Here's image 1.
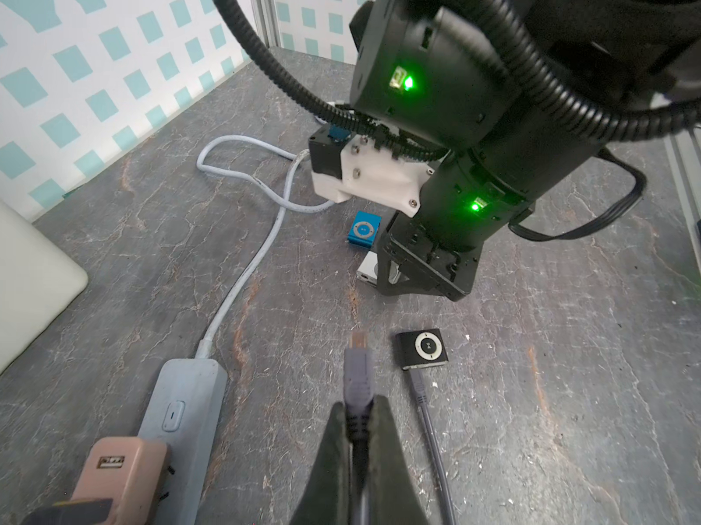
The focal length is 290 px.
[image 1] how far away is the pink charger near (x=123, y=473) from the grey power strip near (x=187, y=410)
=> 5.5 cm
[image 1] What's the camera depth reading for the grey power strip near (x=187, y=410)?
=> 21.6 cm
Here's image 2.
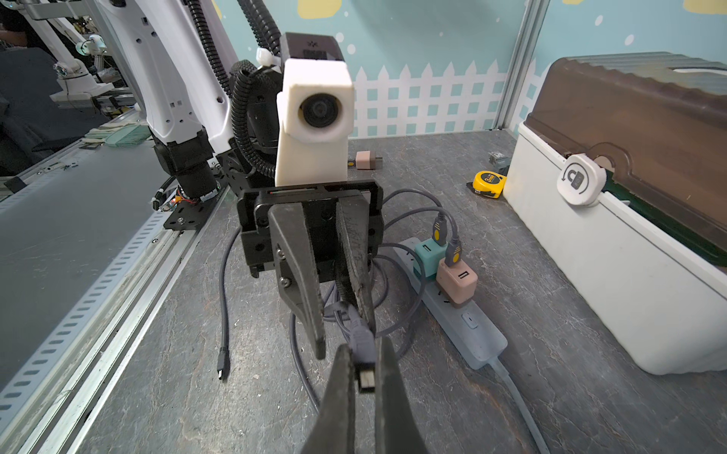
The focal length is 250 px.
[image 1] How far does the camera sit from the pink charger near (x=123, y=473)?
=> 16.2 cm
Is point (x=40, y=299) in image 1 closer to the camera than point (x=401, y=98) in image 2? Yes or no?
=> yes
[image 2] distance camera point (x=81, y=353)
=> 31.3 cm
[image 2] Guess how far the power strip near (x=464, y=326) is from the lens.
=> 28.8 cm
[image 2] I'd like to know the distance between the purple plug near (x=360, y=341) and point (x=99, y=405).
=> 36.4 cm
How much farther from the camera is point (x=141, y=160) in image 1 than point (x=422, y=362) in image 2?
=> 11.4 cm
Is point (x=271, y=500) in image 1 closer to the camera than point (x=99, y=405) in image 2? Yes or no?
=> yes
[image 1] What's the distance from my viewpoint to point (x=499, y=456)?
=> 22.2 cm
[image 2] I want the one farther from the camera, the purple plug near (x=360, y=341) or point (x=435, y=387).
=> point (x=435, y=387)
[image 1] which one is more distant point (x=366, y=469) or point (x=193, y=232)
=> point (x=193, y=232)
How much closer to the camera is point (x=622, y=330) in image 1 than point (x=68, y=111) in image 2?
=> 83.4 cm
